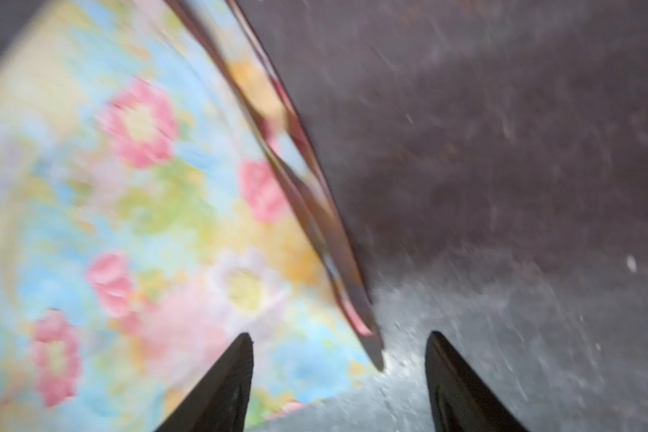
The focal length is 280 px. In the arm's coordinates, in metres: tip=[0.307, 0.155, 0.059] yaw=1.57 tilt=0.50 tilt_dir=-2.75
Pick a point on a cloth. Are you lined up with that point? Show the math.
Cloth: pixel (129, 245)
Going straight down, the gripper lands at: (349, 301)
Error right in the image ≈ -0.129 m
Error up in the image ≈ 0.022 m
Image right, in the arm's axes = (cos(yaw), sin(yaw)) = (cos(1.57), sin(1.57)) = (0.001, 1.000)
Image up, in the arm's axes = (-sin(yaw), cos(yaw)) = (-1.000, 0.001)
Move = error right * image right + error up * image up = -0.129 * (0.001, 1.000) + 0.022 * (-1.000, 0.001) = (-0.022, -0.129) m
Goal = tip + move = (0.307, 0.155) + (-0.022, -0.129) = (0.285, 0.026) m
Distance to move = sqrt((-0.022)^2 + (-0.129)^2) = 0.131 m
Lined up (within 0.02 m)? 0.131 >= 0.02, so no
